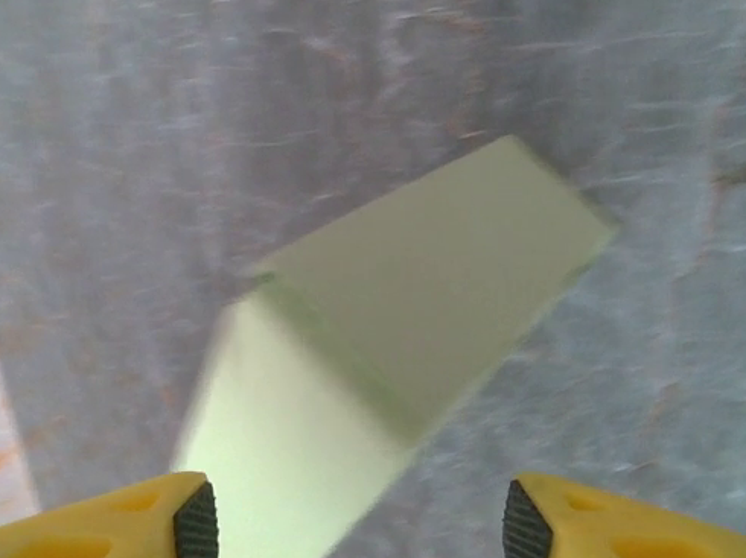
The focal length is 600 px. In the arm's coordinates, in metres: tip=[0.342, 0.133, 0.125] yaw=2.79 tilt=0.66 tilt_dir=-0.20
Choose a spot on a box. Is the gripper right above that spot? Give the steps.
Box: at (396, 324)
Spot straight below the gripper: (409, 444)
Offset right in the image ≈ -0.013 m
Offset up in the image ≈ 0.012 m
Image right, in the arm's axes = (cos(yaw), sin(yaw)) = (cos(2.79), sin(2.79)) = (-0.939, 0.344)
Image up, in the arm's axes = (-sin(yaw), cos(yaw)) = (-0.344, -0.939)
Move = offset right * image right + offset up * image up = -0.013 * (-0.939, 0.344) + 0.012 * (-0.344, -0.939) = (0.008, -0.016) m
Goal = tip + move = (0.342, 0.133) + (0.008, -0.016) = (0.350, 0.117) m
Length of the move = sqrt(0.008^2 + (-0.016)^2) = 0.018 m
Lined up (within 0.02 m)? 0.018 < 0.02, so yes
